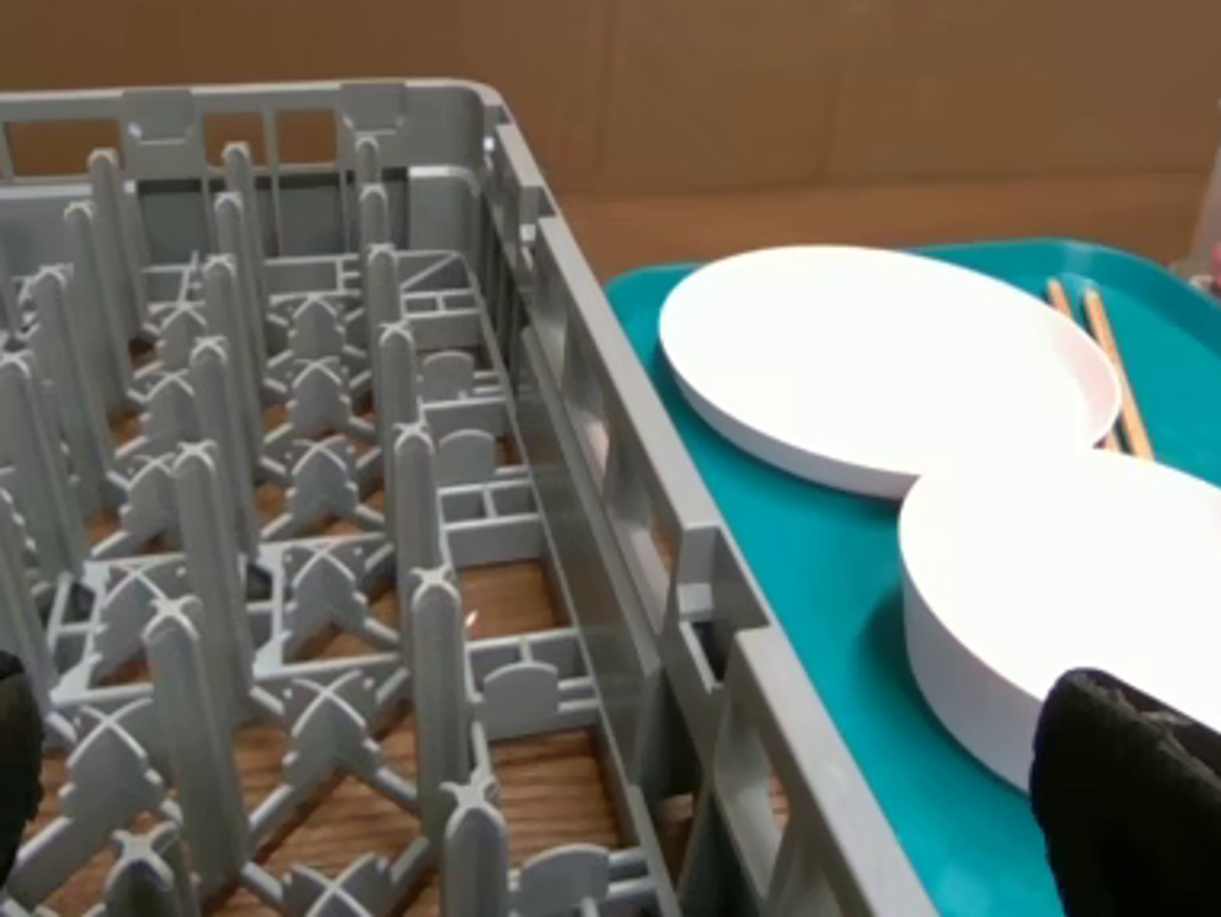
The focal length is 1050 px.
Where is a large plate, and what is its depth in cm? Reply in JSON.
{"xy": [892, 367], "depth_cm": 45.5}
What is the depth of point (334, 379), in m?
0.387
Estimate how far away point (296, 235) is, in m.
0.486
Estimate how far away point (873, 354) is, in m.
0.465
